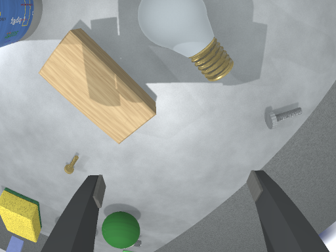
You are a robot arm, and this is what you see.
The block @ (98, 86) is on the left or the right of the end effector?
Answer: left
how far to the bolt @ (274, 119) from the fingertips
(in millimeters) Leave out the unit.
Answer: 134
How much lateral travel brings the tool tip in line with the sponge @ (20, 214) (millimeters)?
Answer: 230 left
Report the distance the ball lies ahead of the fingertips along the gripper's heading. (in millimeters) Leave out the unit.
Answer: 47
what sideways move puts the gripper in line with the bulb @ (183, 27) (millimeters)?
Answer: 5 right
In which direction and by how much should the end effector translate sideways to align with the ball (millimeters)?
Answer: 62 left
